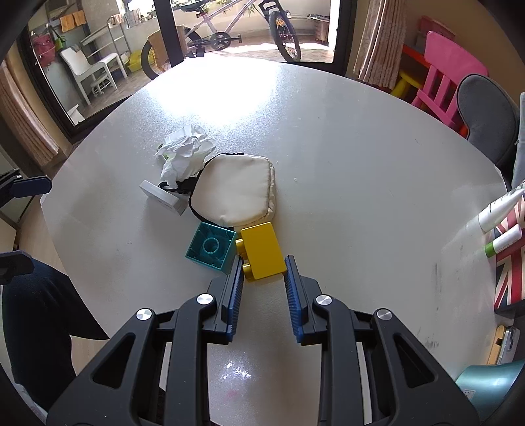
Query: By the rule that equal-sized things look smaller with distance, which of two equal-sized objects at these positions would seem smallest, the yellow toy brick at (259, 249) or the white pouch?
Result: the white pouch
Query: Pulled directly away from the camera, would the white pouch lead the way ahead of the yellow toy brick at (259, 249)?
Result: yes
